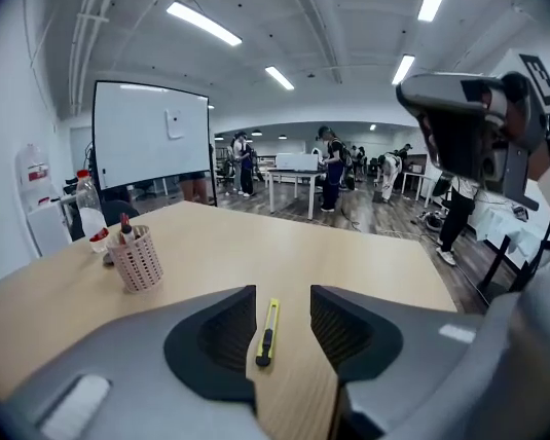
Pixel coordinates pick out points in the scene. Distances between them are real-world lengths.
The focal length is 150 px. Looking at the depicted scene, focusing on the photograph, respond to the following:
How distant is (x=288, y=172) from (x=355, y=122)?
11.533ft

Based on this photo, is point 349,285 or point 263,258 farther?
point 263,258

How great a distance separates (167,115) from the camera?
3.587ft

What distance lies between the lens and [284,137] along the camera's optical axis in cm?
492.1

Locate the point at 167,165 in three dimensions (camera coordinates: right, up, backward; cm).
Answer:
(-101.9, 50.9, -124.6)

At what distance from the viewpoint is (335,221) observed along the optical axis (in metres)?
2.356

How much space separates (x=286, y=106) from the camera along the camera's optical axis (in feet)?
13.383

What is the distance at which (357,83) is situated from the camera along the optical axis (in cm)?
311.7

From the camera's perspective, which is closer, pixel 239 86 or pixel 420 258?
pixel 420 258

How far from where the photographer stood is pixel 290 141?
4931mm

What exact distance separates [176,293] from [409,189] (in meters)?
6.741

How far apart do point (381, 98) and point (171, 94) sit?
4.989 metres

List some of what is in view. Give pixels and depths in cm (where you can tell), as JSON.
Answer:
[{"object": "knife", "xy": [267, 333], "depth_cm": 17.0}, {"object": "mesh pen cup", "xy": [137, 259]}]

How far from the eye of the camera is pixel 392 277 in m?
0.250

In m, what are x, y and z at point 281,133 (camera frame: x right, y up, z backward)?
(0.198, 2.977, -4.856)

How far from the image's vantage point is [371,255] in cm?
31.9

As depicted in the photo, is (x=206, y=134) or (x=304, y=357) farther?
(x=206, y=134)

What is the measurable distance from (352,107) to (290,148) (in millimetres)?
2370
